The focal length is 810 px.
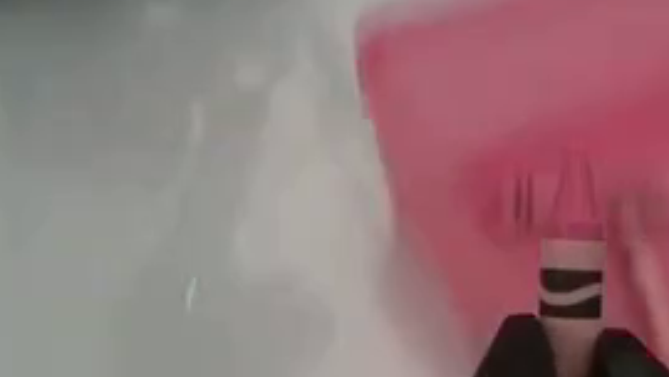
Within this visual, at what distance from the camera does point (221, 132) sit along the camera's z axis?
331 mm

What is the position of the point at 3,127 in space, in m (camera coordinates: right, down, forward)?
(-0.124, -0.023, 0.342)

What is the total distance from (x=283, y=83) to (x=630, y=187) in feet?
0.486

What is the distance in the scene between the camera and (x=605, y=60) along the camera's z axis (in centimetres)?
32.5

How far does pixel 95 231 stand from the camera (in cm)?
30.6

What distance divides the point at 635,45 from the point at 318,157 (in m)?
0.141

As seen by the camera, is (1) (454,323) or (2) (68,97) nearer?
(1) (454,323)

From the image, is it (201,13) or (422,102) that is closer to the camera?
(422,102)

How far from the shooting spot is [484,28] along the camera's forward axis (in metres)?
0.294

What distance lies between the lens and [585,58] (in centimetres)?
32.1

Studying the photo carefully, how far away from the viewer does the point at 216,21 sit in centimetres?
37.5

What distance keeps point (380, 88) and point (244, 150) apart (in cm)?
6.3

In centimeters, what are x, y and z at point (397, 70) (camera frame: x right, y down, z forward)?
(2.3, -4.2, 29.0)

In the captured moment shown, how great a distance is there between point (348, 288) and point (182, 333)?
0.056 metres

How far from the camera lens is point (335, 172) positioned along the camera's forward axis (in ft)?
1.026

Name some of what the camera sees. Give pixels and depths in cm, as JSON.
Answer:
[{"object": "pink crayon", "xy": [571, 279], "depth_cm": 10.0}]

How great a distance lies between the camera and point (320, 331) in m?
0.272
